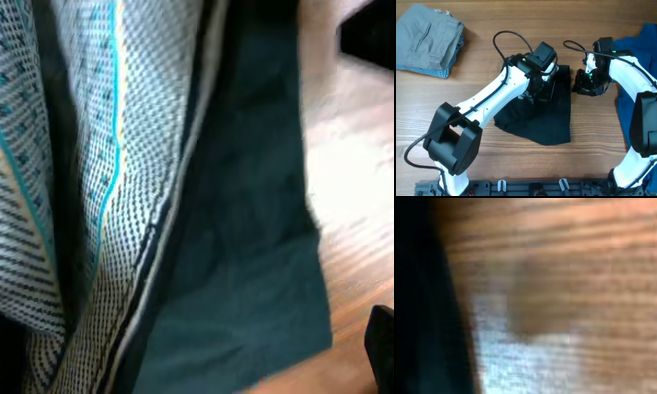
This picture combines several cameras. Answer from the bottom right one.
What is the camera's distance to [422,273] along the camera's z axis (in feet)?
0.35

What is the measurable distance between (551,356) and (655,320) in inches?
1.04

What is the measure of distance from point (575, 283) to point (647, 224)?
0.02 meters

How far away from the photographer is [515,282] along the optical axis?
3.99 inches

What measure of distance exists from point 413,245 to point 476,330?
27mm

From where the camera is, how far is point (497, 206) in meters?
0.10

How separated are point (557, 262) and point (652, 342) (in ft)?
0.09

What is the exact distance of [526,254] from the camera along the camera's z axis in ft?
0.32

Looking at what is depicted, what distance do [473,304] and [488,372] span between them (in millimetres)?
21

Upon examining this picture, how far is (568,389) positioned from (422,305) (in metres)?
0.04

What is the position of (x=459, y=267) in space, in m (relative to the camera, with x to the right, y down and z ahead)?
(-0.017, -0.007, 0.104)

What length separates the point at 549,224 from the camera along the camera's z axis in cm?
9.3

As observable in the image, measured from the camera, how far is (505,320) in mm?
107

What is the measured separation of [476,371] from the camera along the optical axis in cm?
11.6

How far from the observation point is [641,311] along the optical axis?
0.10m

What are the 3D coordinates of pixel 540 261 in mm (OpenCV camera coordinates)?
(3, -8, 97)

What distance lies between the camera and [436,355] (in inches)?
4.62

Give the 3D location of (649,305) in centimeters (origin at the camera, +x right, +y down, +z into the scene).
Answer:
(2.6, 0.2, 9.5)
